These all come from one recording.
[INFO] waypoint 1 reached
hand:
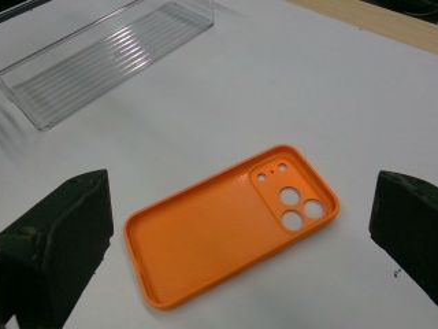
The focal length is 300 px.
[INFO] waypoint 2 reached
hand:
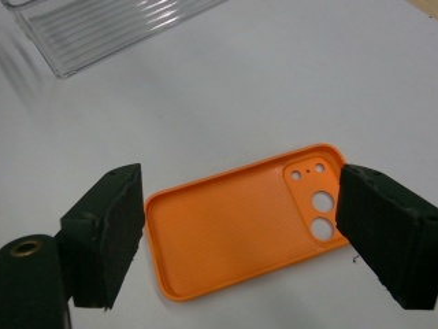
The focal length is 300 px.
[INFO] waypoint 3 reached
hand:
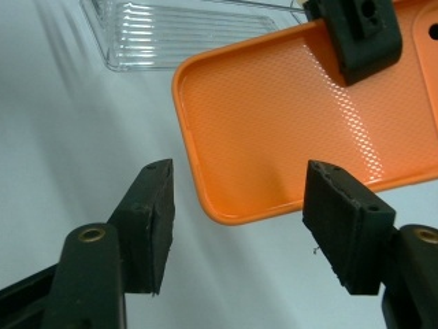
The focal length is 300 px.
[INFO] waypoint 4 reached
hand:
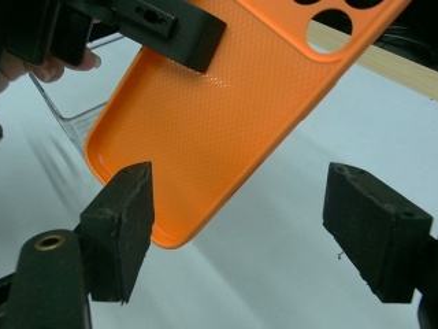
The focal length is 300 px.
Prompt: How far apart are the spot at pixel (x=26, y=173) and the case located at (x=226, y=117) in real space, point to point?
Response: A string stretched from the spot at pixel (x=26, y=173) to the case located at (x=226, y=117) would measure 254 mm.

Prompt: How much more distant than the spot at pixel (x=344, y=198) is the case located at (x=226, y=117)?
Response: The extra depth of the case located at (x=226, y=117) over the spot at pixel (x=344, y=198) is 41 mm.

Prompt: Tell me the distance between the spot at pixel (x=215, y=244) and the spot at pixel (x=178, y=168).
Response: The distance from the spot at pixel (x=215, y=244) to the spot at pixel (x=178, y=168) is 119 mm.

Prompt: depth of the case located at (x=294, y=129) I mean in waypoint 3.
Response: The case located at (x=294, y=129) appears at a camera distance of 130 mm.

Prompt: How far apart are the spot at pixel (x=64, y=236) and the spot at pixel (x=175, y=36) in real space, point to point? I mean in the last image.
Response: From the spot at pixel (x=64, y=236) to the spot at pixel (x=175, y=36) it is 90 mm.

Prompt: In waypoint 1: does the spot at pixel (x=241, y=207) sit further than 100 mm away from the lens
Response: Yes

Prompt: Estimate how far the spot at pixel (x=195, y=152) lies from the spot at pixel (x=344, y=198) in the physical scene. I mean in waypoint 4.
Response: distance from the spot at pixel (x=344, y=198) to the spot at pixel (x=195, y=152) is roughly 69 mm

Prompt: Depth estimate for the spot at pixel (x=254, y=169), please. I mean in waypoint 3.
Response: The camera sees the spot at pixel (x=254, y=169) at a depth of 130 mm.

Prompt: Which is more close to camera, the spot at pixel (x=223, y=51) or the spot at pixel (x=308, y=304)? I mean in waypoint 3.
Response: Of the spot at pixel (x=223, y=51) and the spot at pixel (x=308, y=304), the camera is closer to the spot at pixel (x=223, y=51).

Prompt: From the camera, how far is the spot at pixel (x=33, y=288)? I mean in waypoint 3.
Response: The range from the camera to the spot at pixel (x=33, y=288) is 60 mm.

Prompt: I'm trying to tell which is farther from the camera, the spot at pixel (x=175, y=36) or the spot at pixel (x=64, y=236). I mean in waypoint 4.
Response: Depth comparison of the spot at pixel (x=175, y=36) and the spot at pixel (x=64, y=236): the farther is the spot at pixel (x=175, y=36).

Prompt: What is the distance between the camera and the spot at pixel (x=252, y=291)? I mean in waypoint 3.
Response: Along the camera's viewing axis, the spot at pixel (x=252, y=291) is 195 mm out.

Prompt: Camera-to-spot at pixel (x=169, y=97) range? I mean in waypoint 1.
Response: In camera coordinates, the spot at pixel (x=169, y=97) has a depth of 313 mm.

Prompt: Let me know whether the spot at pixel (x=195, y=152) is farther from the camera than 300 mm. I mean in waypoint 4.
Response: No

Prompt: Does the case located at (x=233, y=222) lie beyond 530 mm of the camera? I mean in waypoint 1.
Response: No

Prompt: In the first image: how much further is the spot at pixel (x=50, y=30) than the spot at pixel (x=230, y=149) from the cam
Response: The spot at pixel (x=50, y=30) is farther from the camera than the spot at pixel (x=230, y=149) by 120 mm.

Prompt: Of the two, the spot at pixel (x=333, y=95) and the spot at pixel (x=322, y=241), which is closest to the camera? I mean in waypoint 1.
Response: For the spot at pixel (x=333, y=95) versus the spot at pixel (x=322, y=241), closer to the camera is the spot at pixel (x=322, y=241).

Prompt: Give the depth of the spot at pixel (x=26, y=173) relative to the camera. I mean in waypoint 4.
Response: The spot at pixel (x=26, y=173) is at a depth of 291 mm.

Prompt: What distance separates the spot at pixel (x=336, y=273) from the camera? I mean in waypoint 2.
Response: From where the picture was taken, the spot at pixel (x=336, y=273) is about 201 mm away.

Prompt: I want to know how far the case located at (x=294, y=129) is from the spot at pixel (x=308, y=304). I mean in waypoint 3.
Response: The case located at (x=294, y=129) and the spot at pixel (x=308, y=304) are 139 mm apart.

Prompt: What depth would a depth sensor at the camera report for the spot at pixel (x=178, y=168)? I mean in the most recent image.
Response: The camera sees the spot at pixel (x=178, y=168) at a depth of 140 mm.

